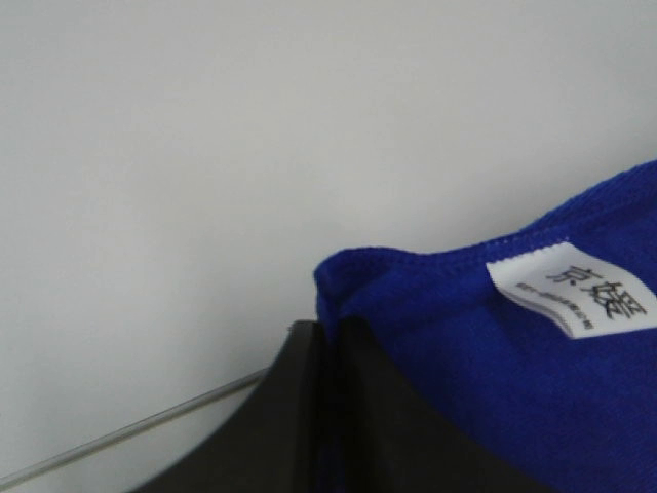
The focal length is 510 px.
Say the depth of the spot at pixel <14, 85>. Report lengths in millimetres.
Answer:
Around 287 mm
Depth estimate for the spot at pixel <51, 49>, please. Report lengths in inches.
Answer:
Around 12.1 in
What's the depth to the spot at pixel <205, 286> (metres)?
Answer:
Around 0.207 m
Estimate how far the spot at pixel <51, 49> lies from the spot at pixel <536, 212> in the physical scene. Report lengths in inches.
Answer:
Around 11.4 in
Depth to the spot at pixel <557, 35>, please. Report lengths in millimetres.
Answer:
Around 321 mm
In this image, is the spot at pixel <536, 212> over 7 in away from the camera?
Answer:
Yes
